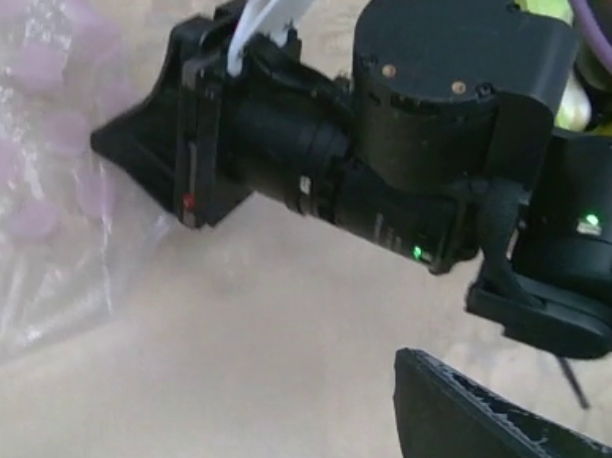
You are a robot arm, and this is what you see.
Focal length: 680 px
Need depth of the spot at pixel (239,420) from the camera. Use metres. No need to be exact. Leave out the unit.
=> 0.41
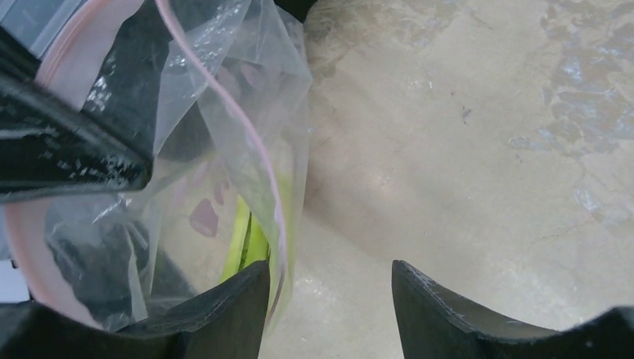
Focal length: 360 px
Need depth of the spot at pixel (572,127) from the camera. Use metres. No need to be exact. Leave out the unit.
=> 0.33
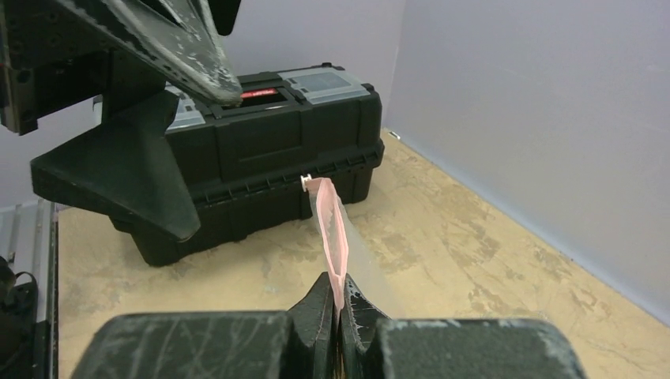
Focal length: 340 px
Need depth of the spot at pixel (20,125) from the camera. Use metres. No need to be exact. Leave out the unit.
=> 0.15
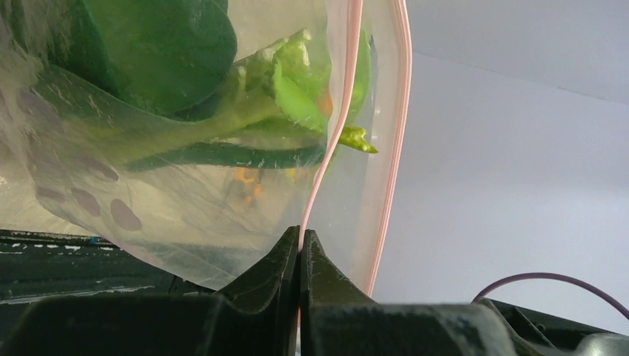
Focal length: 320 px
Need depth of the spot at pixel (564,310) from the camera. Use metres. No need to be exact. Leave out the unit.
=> 0.73
